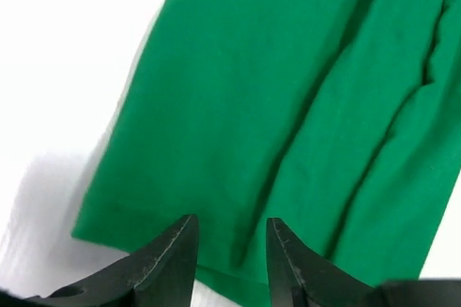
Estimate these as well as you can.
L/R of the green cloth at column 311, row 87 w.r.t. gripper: Right.
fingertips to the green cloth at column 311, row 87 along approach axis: 9.3 cm.
